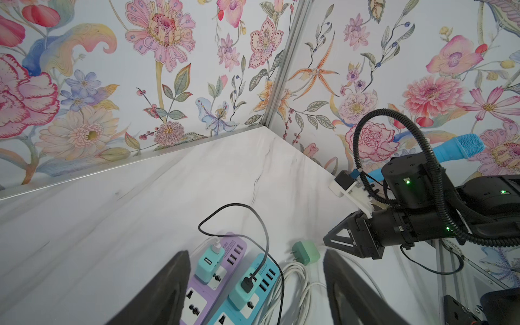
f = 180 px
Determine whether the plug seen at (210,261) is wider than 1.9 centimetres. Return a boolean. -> True
